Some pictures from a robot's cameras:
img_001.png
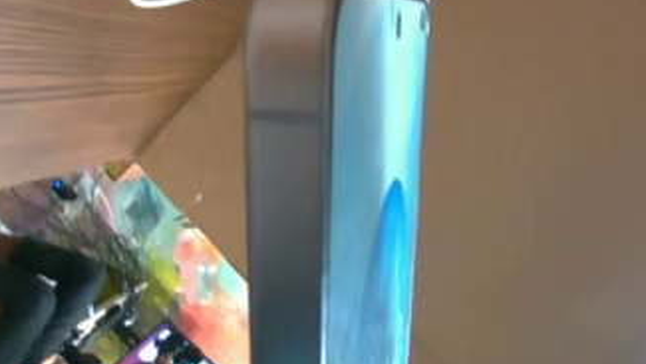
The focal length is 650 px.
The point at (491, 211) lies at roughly 86 centimeters from the camera.
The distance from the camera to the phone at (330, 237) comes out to 6 centimeters.
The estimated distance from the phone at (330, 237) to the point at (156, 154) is 93 centimeters.
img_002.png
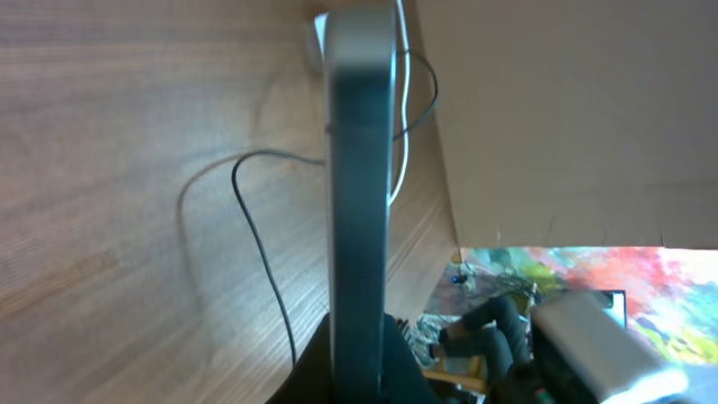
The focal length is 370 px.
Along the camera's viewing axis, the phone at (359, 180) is 5 centimeters out.
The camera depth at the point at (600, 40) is 68 centimeters.
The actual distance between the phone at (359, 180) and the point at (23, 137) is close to 28 centimeters.
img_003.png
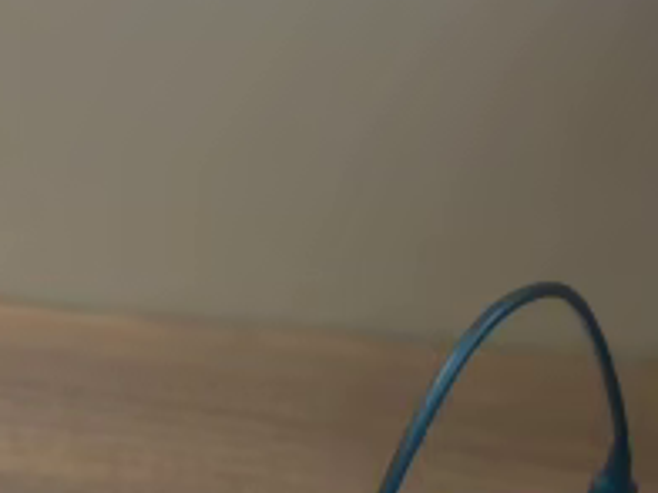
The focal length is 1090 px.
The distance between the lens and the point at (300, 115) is 61 centimeters.
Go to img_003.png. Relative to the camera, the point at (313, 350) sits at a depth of 63 centimeters.
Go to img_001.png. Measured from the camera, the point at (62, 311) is 175 centimeters away.
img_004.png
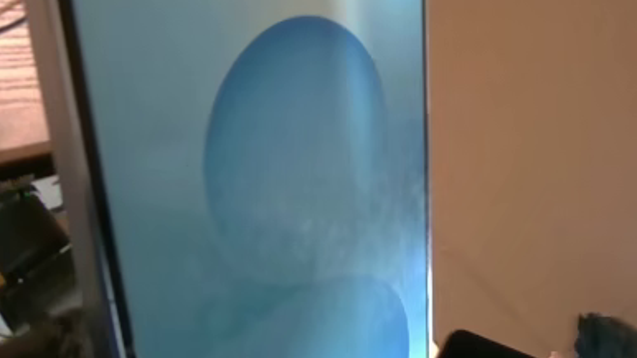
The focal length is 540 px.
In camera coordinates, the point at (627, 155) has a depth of 77 centimeters.
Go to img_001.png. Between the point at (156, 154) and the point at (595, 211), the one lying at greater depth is the point at (156, 154).
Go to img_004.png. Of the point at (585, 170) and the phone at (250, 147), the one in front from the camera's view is the phone at (250, 147).
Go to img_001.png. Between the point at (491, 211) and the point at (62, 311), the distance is 134 centimeters.
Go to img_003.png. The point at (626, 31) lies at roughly 62 centimeters from the camera.
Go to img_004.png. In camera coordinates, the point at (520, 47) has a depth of 79 centimeters.
